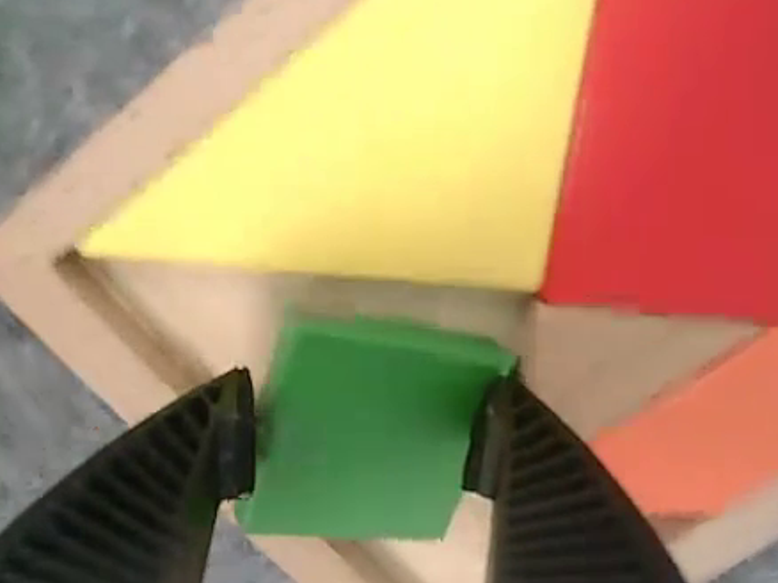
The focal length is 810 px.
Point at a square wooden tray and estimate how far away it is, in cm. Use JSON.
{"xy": [244, 57], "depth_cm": 11.6}
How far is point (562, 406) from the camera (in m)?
0.13
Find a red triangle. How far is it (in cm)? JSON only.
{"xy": [690, 144], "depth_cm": 11.5}
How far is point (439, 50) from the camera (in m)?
0.11
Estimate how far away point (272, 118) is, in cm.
11.8
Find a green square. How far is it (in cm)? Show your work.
Position in the image: (361, 439)
Endpoints: (352, 539), (399, 320)
Size in pixels = √((399 − 352)² + (539 − 320)²) = 224 px
Real size ≈ 3.9 cm
Depth = focal length × real size ÷ size in pixels = 810 × 3.9 ÷ 224 = 14.1 cm
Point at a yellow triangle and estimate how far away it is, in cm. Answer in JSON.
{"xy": [425, 144], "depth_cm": 11.8}
